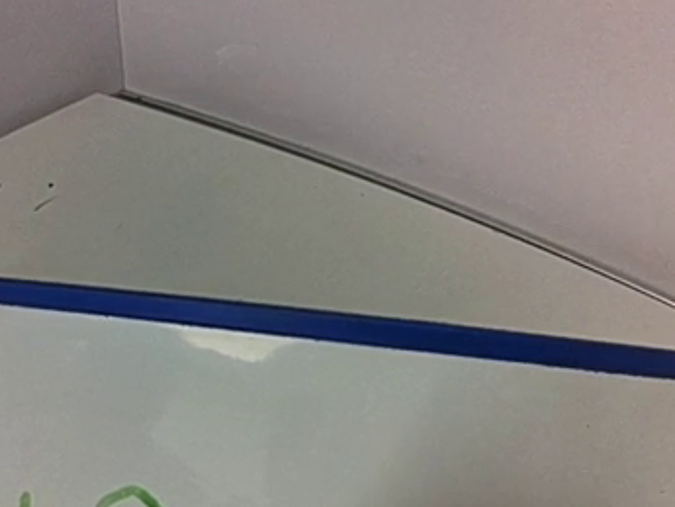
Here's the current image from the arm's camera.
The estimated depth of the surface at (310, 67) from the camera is 0.605 meters.
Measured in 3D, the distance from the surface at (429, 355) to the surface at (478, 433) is 0.018 meters.
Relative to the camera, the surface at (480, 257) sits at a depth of 0.494 meters.
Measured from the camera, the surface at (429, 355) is 0.126 meters away.
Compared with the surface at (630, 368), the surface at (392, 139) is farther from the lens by 0.472 meters.
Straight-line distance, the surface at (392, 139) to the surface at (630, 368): 0.487 meters.
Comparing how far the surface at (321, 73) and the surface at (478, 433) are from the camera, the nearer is the surface at (478, 433).
